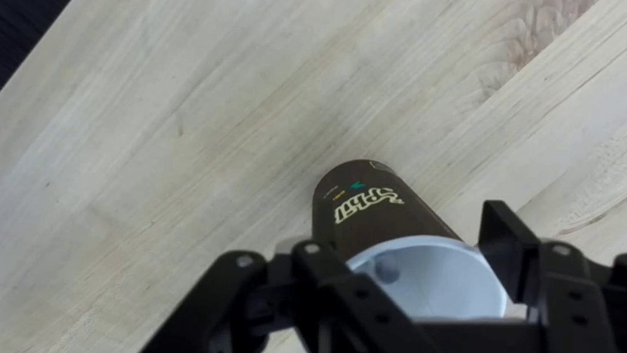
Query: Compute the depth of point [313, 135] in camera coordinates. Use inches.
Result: approximately 10.0in
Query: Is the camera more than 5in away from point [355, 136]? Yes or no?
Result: yes
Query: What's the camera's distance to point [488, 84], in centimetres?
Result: approximately 25.3cm
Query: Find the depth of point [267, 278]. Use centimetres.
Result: approximately 11.7cm
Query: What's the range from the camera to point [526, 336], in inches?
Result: approximately 3.5in
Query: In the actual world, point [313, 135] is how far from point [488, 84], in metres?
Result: approximately 0.109m
